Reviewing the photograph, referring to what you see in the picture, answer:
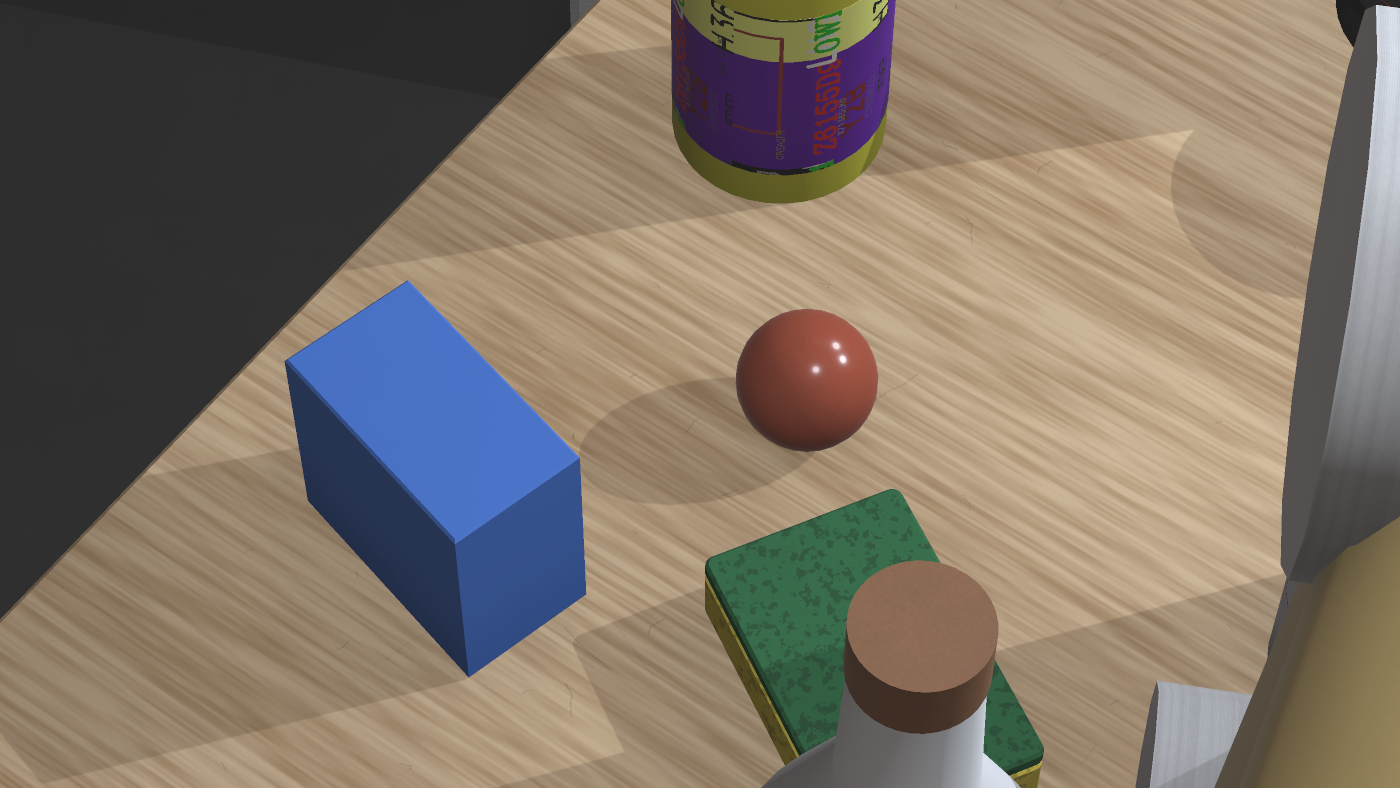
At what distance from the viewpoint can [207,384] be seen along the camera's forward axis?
6.775 ft

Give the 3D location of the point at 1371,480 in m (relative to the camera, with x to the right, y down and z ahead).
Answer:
(0.084, 0.011, 0.447)

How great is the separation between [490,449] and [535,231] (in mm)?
152

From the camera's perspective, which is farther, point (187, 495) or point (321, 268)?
point (321, 268)

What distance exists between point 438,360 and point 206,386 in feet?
3.52

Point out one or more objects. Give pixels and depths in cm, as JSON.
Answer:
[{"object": "ball", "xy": [806, 380], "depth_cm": 105.3}]

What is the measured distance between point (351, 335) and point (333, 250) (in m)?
1.11

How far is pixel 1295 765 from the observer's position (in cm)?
44.5

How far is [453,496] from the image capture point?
3.236 ft

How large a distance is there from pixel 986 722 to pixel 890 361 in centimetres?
14.5

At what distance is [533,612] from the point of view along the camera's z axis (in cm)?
104.1

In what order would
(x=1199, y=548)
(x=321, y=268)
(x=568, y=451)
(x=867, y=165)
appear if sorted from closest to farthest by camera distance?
1. (x=568, y=451)
2. (x=1199, y=548)
3. (x=867, y=165)
4. (x=321, y=268)

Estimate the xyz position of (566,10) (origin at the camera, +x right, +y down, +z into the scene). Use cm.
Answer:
(-8.3, -23.8, 222.0)

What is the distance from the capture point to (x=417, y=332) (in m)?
1.02

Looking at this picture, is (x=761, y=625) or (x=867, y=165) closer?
(x=761, y=625)

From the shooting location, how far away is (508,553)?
1004 millimetres

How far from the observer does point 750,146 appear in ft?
3.66

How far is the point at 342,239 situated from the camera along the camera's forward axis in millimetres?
2123
